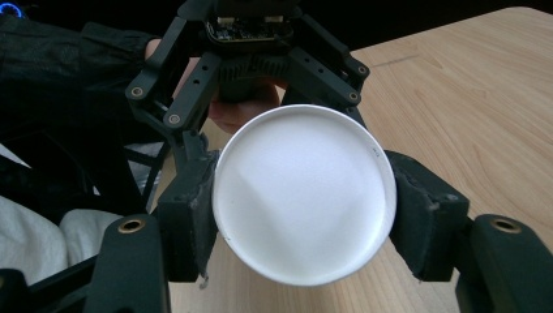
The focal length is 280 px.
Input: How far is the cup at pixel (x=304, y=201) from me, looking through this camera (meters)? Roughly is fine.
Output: 0.08 meters
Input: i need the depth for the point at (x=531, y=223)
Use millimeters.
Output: 213 millimeters
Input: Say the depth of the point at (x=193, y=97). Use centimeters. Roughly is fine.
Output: 14 centimeters
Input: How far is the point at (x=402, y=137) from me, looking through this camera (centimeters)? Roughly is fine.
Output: 31 centimeters
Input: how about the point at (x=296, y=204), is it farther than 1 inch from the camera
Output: yes
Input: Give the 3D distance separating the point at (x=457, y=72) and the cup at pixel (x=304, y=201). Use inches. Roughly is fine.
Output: 16 inches
